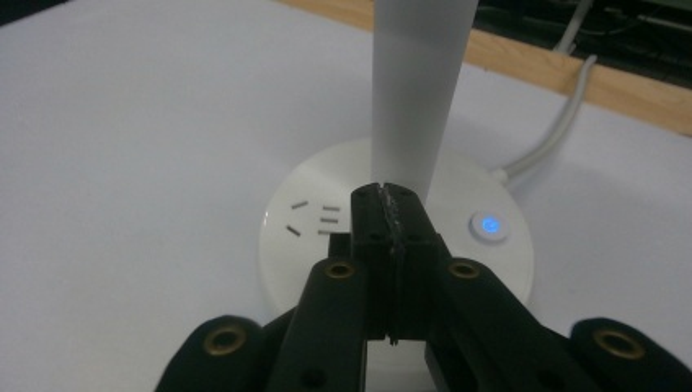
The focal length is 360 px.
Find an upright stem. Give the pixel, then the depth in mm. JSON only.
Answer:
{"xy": [416, 90], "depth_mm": 89}

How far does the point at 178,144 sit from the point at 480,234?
0.19 metres

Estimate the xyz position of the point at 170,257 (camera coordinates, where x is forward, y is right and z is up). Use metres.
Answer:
(0.177, -0.088, -0.031)

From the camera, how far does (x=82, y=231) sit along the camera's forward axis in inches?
7.39

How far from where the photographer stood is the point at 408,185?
0.10 m

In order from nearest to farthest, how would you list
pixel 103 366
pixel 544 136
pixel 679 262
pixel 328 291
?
pixel 328 291
pixel 103 366
pixel 679 262
pixel 544 136

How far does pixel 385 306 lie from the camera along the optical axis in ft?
0.26

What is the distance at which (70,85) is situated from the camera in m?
0.27

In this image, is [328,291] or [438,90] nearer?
[328,291]

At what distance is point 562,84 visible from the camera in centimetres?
29.9

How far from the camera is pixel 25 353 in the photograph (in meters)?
0.15

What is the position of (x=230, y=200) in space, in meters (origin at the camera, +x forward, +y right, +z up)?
(0.199, -0.064, -0.003)

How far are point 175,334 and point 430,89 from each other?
0.14 m

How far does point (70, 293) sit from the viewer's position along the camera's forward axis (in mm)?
166

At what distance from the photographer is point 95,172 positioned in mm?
214

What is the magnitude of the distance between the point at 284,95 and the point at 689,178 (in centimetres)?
25.8

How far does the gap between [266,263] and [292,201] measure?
3.2 centimetres

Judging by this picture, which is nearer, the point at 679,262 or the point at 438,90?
the point at 438,90
